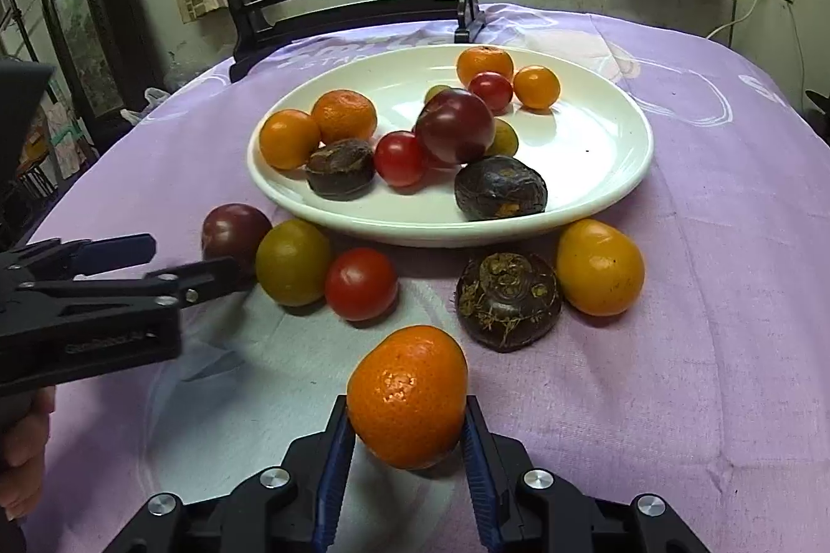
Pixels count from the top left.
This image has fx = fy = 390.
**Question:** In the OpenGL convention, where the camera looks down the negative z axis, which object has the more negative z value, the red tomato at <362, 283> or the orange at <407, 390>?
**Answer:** the red tomato

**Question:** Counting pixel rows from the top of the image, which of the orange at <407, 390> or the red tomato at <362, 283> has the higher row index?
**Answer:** the orange

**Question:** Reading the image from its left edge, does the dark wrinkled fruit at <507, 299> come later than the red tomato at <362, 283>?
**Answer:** yes

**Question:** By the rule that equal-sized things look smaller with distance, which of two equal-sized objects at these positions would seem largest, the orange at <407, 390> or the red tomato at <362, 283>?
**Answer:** the orange

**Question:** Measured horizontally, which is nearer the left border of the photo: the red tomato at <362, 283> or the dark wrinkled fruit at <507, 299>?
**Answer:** the red tomato

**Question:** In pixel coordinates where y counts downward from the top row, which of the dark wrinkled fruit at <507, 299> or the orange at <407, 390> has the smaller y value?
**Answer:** the dark wrinkled fruit

